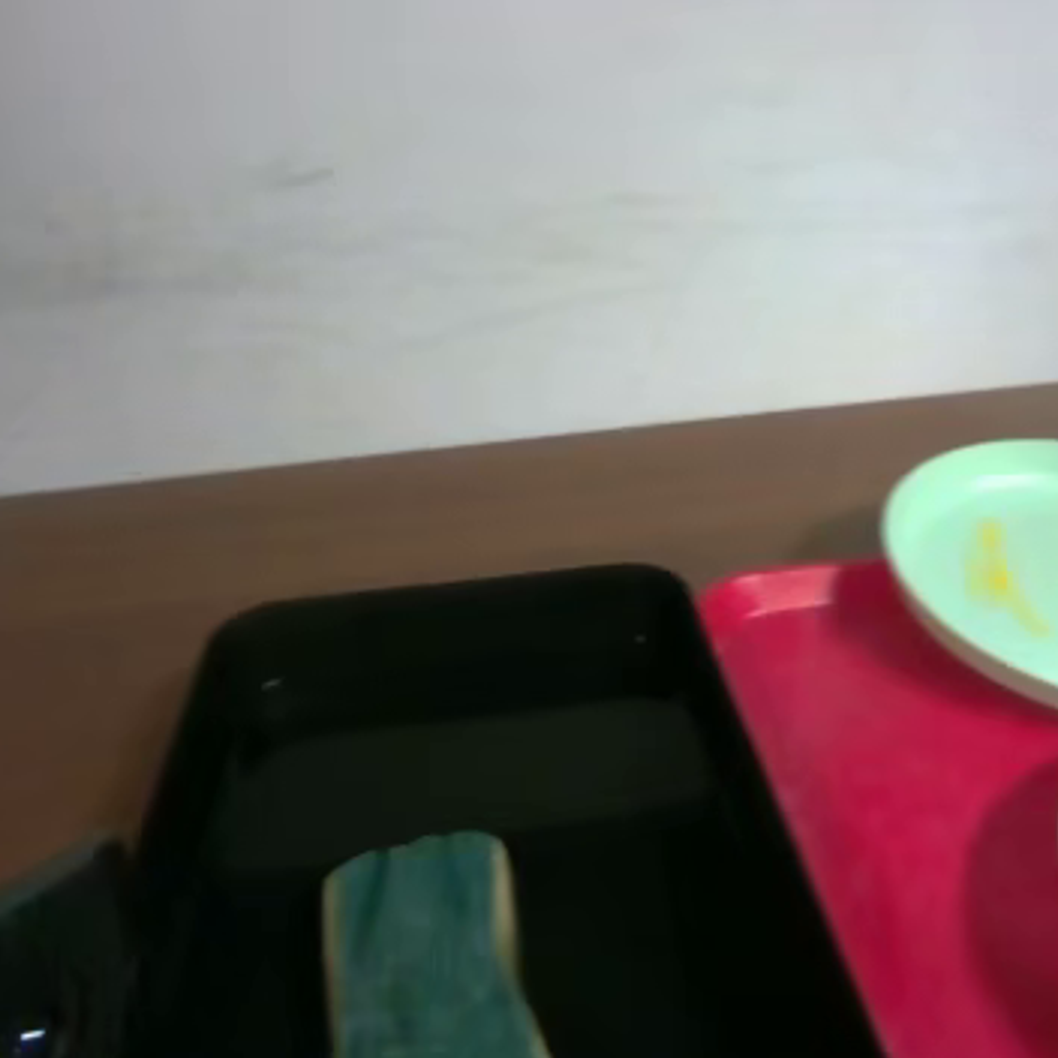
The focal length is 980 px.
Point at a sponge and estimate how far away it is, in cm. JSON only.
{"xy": [437, 954], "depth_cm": 25.7}
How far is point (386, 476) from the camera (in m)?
0.595
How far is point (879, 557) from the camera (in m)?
0.493
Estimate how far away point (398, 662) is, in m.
0.395
